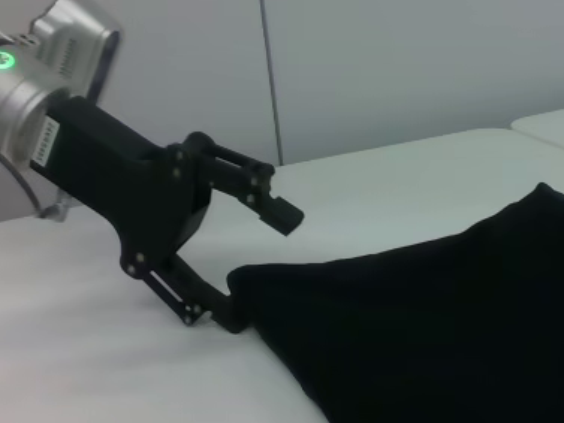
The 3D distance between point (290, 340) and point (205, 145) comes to 4 in.
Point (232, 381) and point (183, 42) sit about 17 in from each other.
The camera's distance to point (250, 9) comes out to 33 in.
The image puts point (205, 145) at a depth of 20 in.
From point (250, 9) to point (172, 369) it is 17 in.
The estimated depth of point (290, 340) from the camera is 19 in.
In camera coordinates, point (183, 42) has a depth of 33 in.
